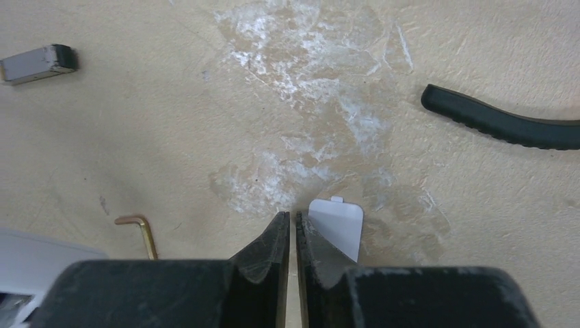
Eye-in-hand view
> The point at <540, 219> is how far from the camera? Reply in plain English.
From the lens, the point at <540, 219> is about 13.1 centimeters away.
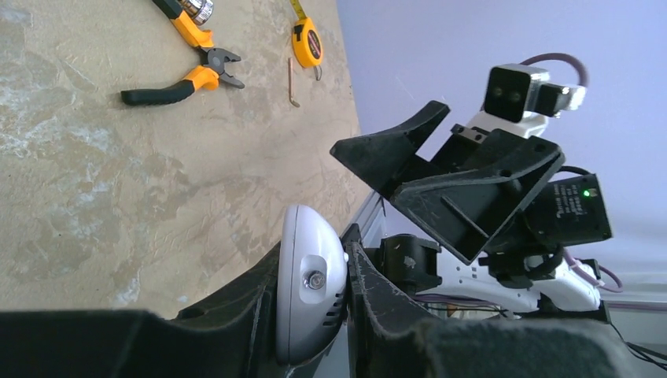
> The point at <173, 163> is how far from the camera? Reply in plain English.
From the lens, the point at <173, 163> is about 26.3 centimeters away.
